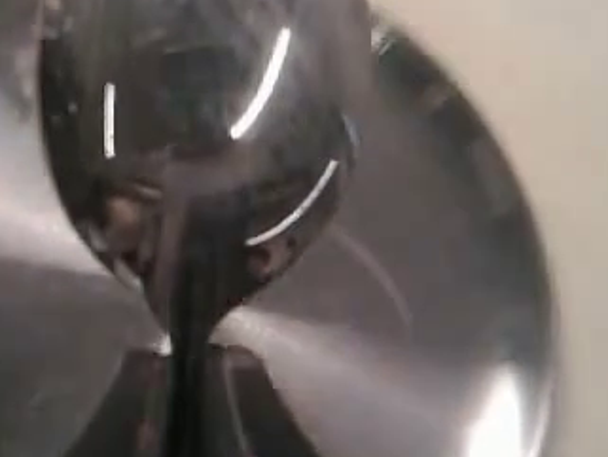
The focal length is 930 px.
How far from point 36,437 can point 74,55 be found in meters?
0.217

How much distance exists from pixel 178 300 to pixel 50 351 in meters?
0.203

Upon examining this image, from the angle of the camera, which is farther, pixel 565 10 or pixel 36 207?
pixel 565 10

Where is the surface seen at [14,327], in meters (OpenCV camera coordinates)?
(-0.094, 0.032, 0.299)

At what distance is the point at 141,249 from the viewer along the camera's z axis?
0.367 ft

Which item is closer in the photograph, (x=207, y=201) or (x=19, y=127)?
(x=207, y=201)

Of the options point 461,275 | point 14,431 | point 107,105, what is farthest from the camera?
point 461,275

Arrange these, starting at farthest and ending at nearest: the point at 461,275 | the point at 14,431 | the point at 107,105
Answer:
the point at 461,275 → the point at 14,431 → the point at 107,105

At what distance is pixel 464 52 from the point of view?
0.378 metres

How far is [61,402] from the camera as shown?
0.990 feet

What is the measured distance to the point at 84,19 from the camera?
108mm

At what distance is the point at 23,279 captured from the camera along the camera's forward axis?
0.302 meters

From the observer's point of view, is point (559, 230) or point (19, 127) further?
point (559, 230)

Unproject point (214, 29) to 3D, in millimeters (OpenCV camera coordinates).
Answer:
(-10, -23, 107)

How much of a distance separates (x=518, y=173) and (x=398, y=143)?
52 mm

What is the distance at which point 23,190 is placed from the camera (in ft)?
1.005

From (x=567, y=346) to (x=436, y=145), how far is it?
90 millimetres

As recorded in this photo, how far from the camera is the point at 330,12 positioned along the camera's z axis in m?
0.113

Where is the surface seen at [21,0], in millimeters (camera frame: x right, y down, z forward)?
(-95, -77, 305)

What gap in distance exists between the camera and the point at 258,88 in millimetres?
110

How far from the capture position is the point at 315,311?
1.102 ft

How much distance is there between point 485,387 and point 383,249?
60 millimetres

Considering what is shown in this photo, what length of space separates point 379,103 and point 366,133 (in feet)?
0.042
